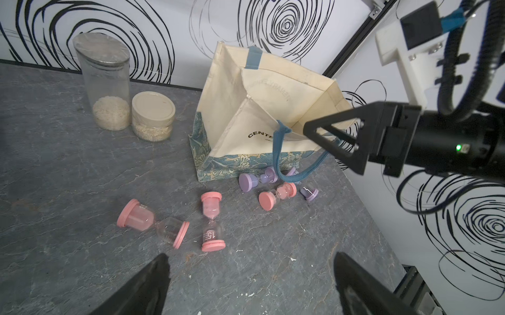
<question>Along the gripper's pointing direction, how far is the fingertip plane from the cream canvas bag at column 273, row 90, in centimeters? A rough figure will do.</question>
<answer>41</answer>
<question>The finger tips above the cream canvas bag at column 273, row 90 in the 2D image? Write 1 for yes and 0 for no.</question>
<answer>0</answer>
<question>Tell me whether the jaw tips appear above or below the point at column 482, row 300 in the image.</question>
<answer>above</answer>
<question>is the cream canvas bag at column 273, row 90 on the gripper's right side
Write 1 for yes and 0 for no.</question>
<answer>1</answer>
